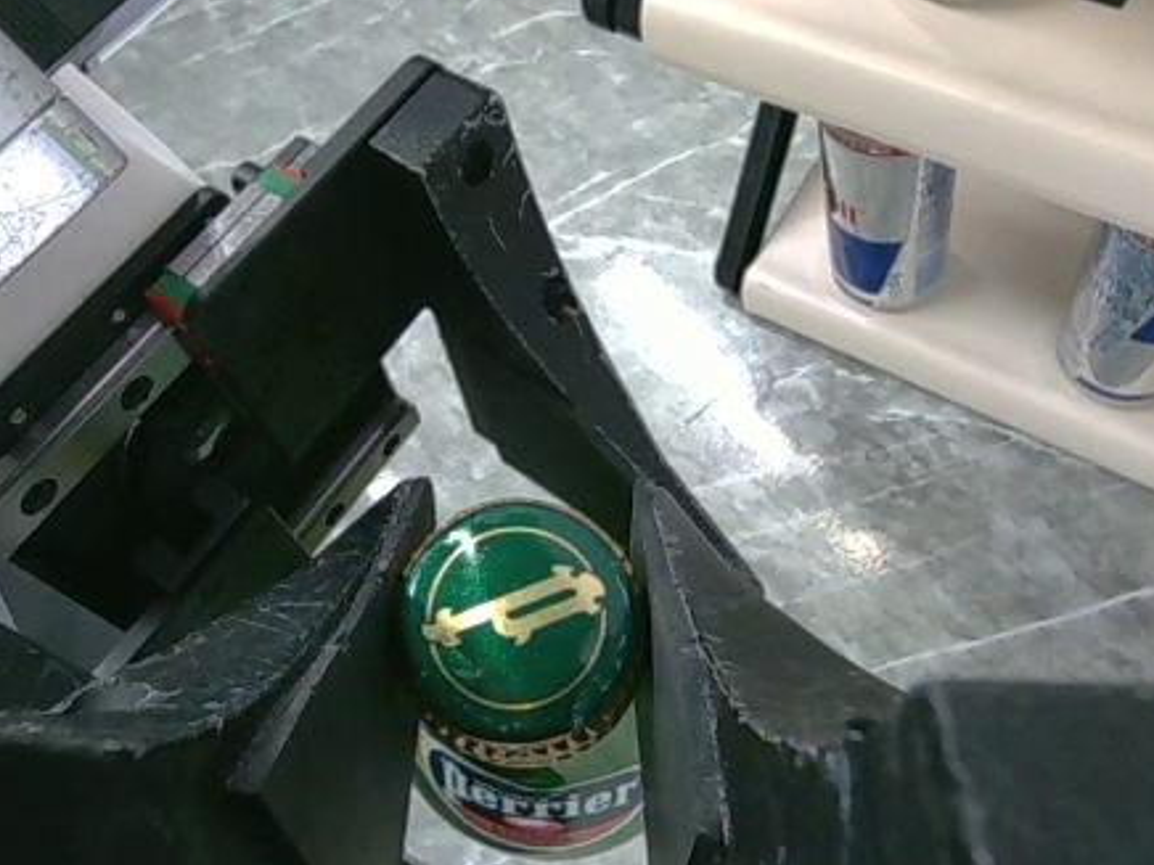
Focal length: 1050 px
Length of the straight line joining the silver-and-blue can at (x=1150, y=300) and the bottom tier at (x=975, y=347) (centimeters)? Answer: 11.2 cm
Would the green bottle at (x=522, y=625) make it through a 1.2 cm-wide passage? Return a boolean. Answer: false
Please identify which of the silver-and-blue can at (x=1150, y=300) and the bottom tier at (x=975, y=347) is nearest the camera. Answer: the silver-and-blue can
